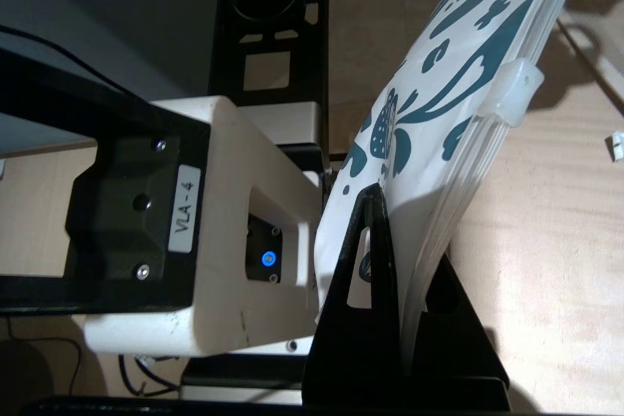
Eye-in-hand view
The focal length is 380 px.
the zip slider depth - 7 cm.
